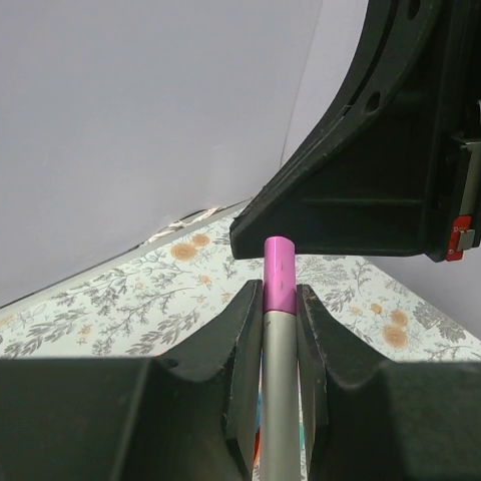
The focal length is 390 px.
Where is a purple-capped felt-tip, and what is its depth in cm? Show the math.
Position in the image: (281, 288)
Opposite edges: (264, 275), (295, 275)
Span in pixels = 295 − 264 = 31 px
Real span ≈ 1.1 cm
Depth = focal length × real span / span in pixels = 390 × 1.1 / 31 = 13.8 cm
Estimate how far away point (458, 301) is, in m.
0.675
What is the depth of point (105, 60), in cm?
44.1
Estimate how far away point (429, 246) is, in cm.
16.7
